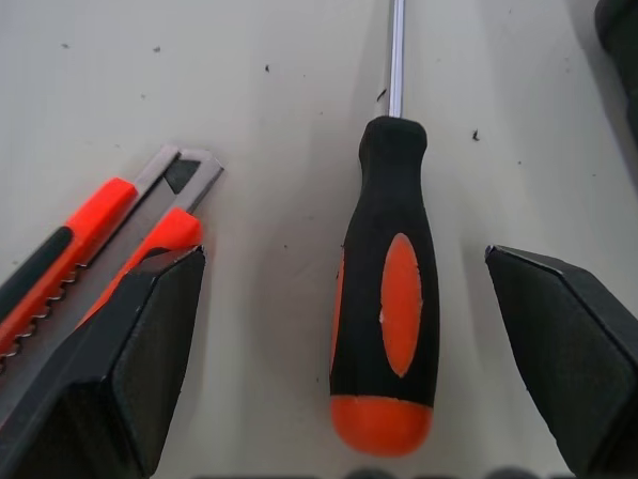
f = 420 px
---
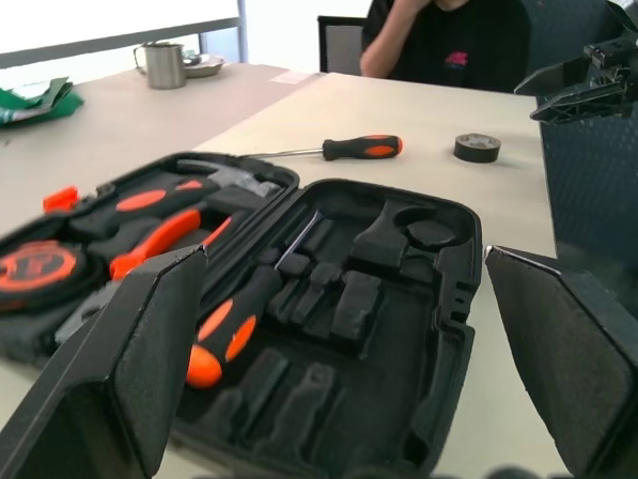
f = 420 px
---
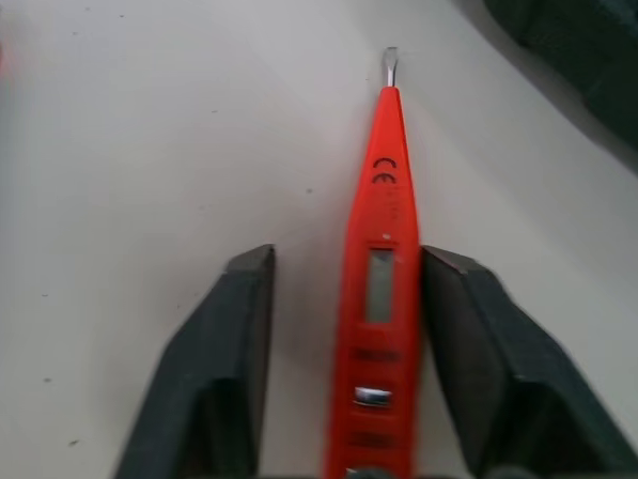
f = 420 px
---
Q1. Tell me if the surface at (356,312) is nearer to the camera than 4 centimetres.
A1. no

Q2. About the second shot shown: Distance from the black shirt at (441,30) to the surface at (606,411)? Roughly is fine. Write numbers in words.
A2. ninety-nine centimetres

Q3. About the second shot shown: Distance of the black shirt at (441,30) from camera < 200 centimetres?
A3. yes

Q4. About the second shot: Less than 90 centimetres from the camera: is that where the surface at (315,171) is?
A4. yes

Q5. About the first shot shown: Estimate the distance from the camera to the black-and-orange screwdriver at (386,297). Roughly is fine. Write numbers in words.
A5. nine centimetres

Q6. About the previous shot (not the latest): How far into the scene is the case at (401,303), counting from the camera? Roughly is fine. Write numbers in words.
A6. twenty-five centimetres

